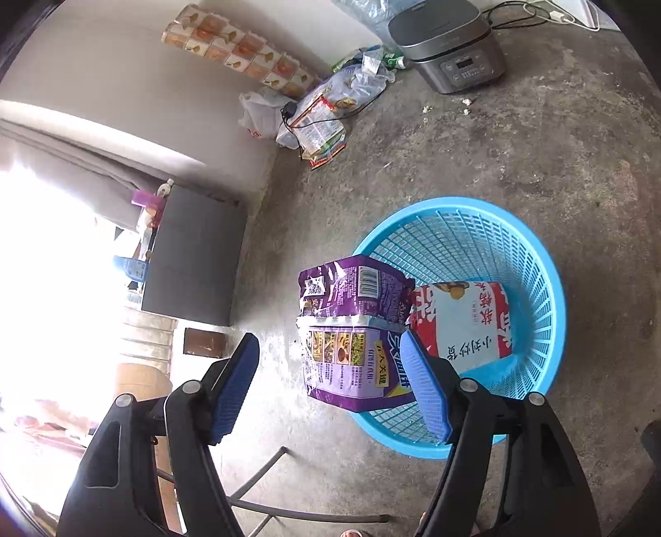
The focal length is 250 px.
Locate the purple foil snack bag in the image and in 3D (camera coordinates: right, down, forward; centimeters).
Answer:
(351,331), at (2.5, 6.2, 26.8)

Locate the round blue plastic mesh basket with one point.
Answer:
(533, 289)

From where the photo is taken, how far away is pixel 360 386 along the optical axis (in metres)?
0.246

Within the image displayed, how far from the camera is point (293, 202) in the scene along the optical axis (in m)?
0.873

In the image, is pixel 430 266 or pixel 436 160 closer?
pixel 430 266

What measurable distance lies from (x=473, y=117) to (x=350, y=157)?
38.2 centimetres

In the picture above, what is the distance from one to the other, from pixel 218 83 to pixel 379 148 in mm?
899

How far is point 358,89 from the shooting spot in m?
0.670

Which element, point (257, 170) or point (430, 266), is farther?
point (257, 170)

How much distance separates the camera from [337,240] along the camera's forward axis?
0.650 m

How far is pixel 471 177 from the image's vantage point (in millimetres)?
409

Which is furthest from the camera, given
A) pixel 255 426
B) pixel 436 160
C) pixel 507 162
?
pixel 255 426

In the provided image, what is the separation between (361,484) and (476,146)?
0.754 meters

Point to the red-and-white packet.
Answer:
[467,326]

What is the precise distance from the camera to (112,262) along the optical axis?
0.725 metres

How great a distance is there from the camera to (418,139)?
0.523m

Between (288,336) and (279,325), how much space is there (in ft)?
0.200

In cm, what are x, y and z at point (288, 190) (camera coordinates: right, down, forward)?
(-15.3, -31.8, 92.6)

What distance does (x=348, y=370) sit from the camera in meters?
0.258

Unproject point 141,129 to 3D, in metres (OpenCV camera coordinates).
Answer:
(-0.765, -0.592, 0.702)
